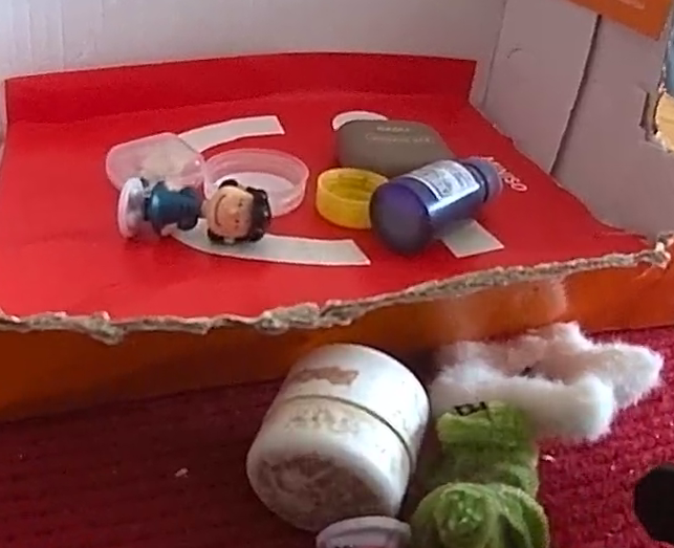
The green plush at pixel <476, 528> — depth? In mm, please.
115 mm
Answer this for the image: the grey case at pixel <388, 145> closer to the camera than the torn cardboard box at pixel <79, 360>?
no
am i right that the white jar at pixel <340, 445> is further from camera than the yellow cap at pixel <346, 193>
no
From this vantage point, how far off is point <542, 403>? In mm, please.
140 mm
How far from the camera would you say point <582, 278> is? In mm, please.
157 mm
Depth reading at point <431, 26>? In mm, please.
336 mm
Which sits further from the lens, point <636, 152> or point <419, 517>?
point <636, 152>
